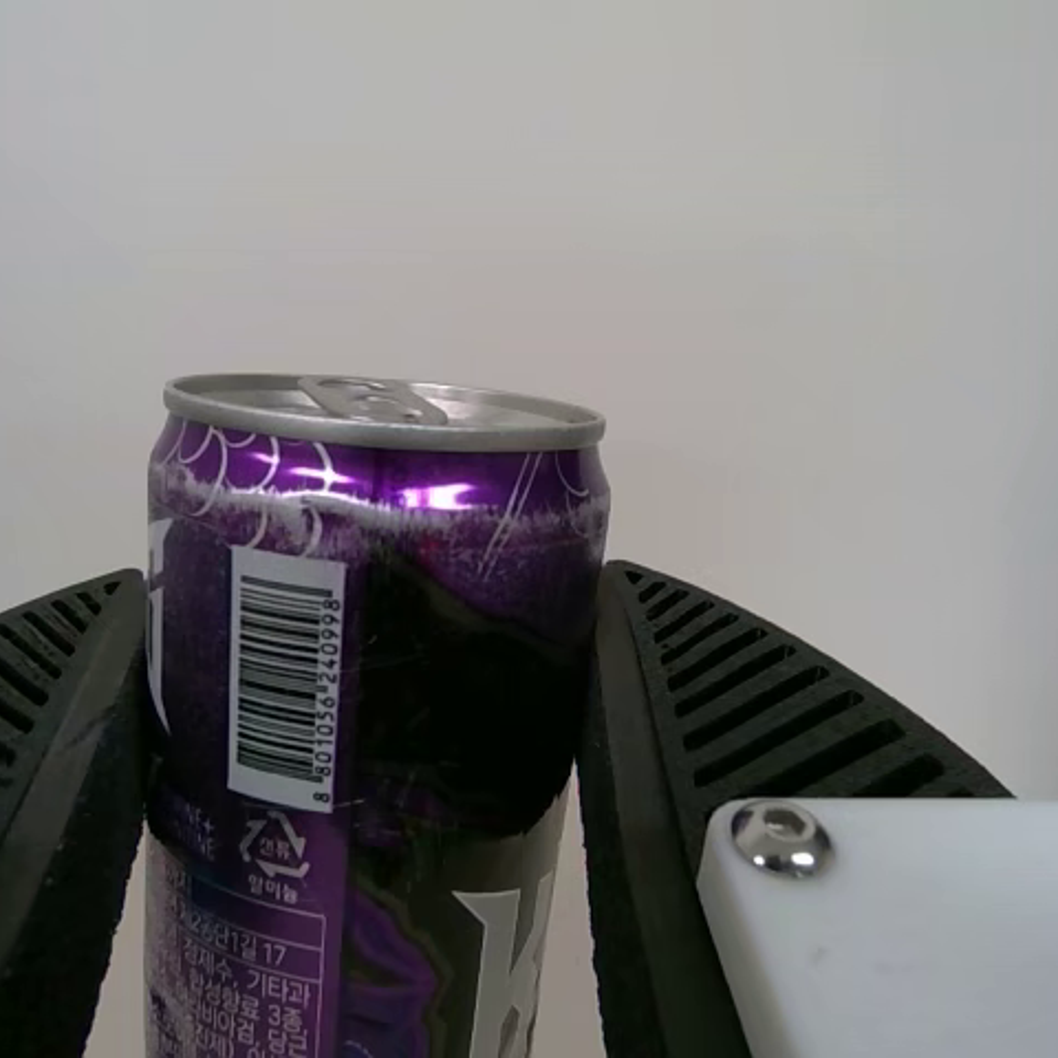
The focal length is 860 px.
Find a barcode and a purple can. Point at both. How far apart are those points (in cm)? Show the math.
Barcode: pixel (289, 679), depth ≈ 8.9 cm
Purple can: pixel (430, 532), depth ≈ 8.6 cm
Gap in the image plane ≈ 2.1 cm
Depth gap = 8.9 - 8.6 = 0.3 cm
Straight-line distance = sqrt(gap in the image plane^2 + depth gap^2) = sqrt(2.1^2 + 0.3^2) = 2.1 cm
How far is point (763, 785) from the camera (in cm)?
7.9
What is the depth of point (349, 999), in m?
0.097
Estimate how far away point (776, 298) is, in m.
0.232
